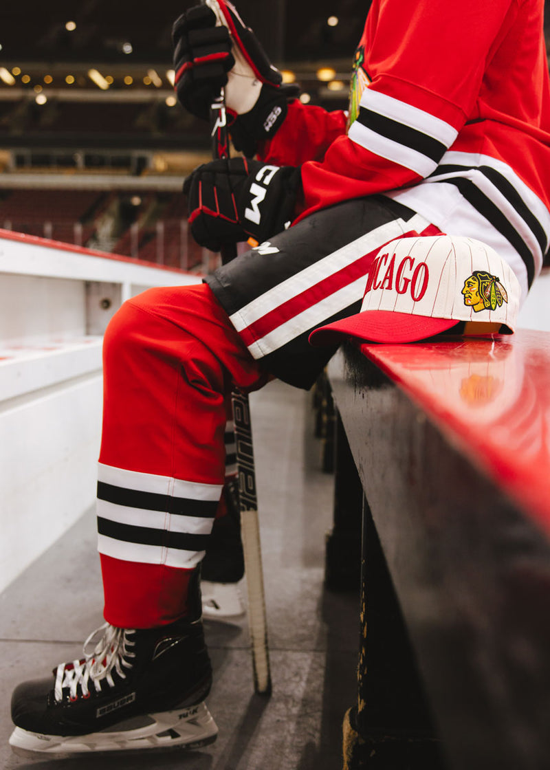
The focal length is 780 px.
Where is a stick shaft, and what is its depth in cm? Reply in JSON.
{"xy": [247, 477], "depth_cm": 128.7}
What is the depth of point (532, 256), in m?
1.158
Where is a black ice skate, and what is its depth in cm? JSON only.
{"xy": [120, 695], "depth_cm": 110.7}
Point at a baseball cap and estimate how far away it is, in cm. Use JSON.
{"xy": [430, 293], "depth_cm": 91.0}
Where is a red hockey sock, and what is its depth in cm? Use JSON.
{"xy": [162, 446], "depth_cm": 106.4}
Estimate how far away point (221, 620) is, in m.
1.510
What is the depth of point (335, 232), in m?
1.077
